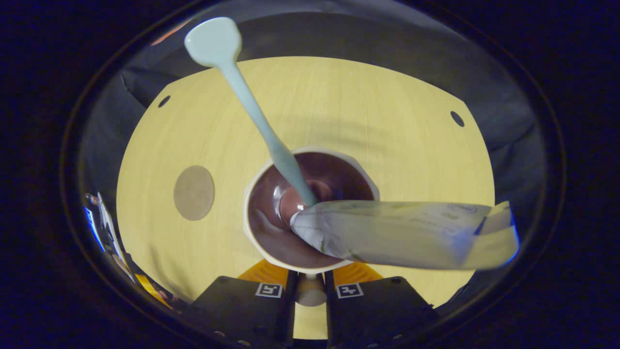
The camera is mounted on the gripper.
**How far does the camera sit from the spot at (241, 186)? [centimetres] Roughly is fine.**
Its depth is about 20 cm.

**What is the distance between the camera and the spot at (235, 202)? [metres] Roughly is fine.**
0.19 m.

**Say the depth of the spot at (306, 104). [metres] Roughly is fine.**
I'd estimate 0.24 m.

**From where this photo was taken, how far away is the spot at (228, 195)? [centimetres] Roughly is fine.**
I'd estimate 19 cm.

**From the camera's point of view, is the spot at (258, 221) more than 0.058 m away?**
Yes

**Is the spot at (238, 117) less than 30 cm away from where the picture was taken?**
Yes

